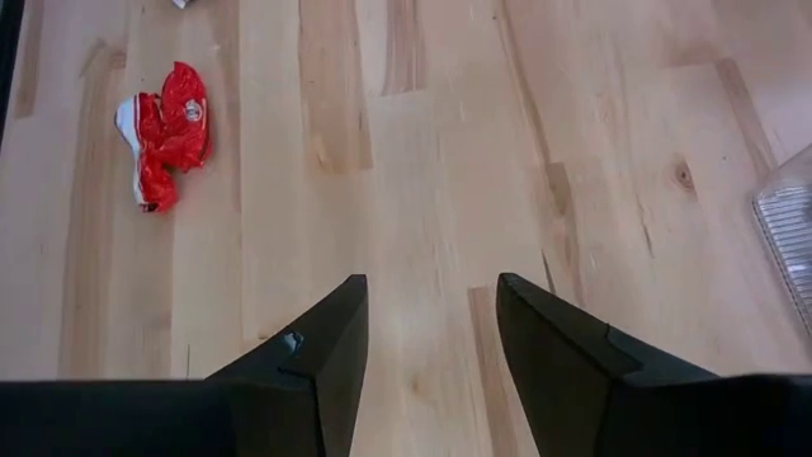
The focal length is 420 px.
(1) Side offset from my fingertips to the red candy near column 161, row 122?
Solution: Left: 16.7 cm.
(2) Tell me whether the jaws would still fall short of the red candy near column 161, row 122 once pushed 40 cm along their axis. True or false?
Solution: False.
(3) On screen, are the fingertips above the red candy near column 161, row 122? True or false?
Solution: False.
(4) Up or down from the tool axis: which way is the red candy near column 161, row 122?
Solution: Up.
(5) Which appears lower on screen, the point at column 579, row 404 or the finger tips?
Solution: The point at column 579, row 404.
